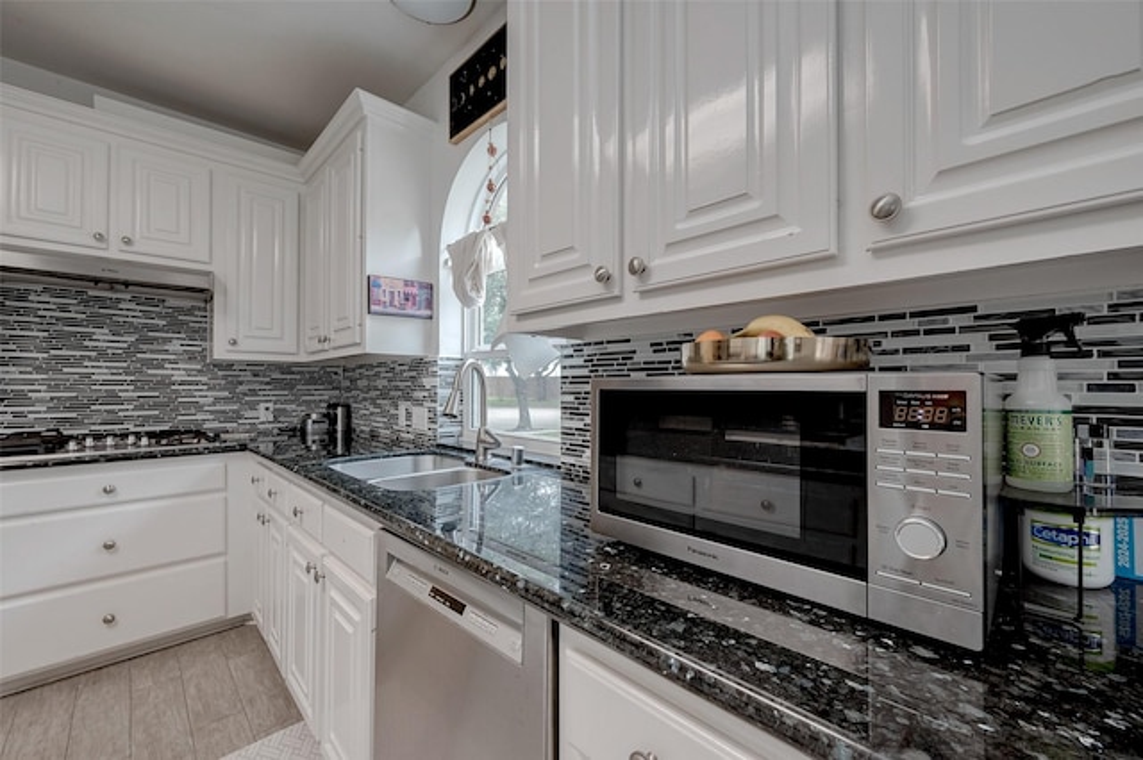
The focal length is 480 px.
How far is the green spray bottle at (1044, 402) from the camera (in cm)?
67.6
